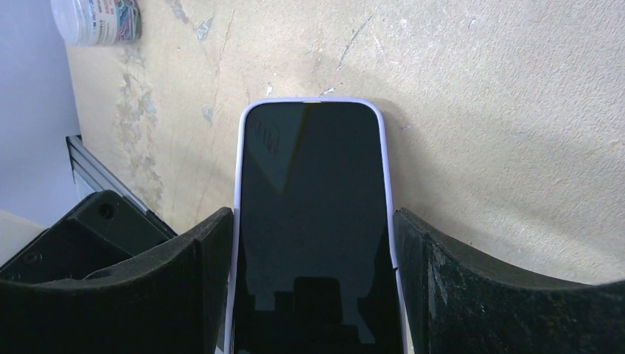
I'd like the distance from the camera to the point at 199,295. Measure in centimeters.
Approximately 9.9 centimeters.
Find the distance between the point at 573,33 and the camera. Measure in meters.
It's roughly 0.125 meters from the lens.
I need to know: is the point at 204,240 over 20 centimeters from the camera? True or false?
false
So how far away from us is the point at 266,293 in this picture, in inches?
Approximately 5.5 inches.
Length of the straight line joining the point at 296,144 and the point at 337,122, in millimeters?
Roughly 24 millimeters.
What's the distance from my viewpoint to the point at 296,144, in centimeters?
Depth: 16.1 centimeters.
